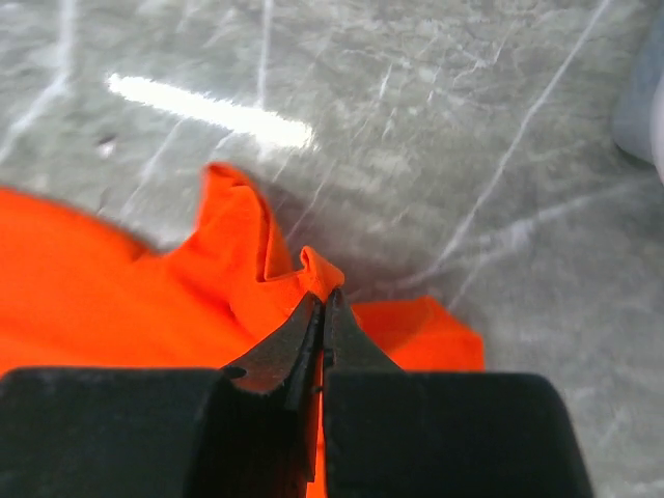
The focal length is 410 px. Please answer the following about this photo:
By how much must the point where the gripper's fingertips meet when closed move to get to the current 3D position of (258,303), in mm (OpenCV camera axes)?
(-38, 11, 66)

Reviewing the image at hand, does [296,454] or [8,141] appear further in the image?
[8,141]

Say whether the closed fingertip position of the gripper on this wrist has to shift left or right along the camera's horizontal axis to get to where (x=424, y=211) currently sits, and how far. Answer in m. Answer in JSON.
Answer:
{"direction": "right", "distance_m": 0.051}

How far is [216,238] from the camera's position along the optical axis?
222 millimetres

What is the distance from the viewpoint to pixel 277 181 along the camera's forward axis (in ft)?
0.735

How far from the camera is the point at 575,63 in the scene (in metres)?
0.202

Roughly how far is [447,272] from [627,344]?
0.110m

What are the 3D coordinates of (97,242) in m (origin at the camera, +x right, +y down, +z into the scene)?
(-0.141, -0.003, 0.234)

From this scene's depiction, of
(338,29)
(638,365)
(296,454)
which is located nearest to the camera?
(296,454)

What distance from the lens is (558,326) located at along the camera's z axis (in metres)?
0.228

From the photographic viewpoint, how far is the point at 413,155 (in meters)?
0.216

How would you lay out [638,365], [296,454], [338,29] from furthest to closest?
[638,365], [338,29], [296,454]

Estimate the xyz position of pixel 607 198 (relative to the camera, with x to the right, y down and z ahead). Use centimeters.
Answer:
(14.1, -2.6, 21.3)

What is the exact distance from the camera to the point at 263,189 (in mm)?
225

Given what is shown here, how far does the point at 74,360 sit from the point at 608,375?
12.61 inches

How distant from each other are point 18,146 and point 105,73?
2.71 inches

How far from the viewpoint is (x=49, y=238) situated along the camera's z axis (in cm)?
23.7

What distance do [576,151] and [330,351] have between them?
0.189 metres

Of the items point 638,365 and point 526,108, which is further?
point 638,365

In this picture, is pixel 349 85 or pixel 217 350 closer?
pixel 349 85

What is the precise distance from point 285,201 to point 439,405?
20.1 centimetres

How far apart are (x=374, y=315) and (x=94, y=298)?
16.6 centimetres

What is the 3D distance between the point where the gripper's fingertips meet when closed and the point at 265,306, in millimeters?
74

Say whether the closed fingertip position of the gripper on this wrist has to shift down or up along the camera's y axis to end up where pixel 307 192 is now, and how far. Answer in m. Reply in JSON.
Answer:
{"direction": "up", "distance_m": 0.048}

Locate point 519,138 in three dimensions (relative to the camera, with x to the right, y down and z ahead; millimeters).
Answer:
(93, -57, 211)

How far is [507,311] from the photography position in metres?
0.229

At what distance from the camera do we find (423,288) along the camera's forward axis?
230 mm
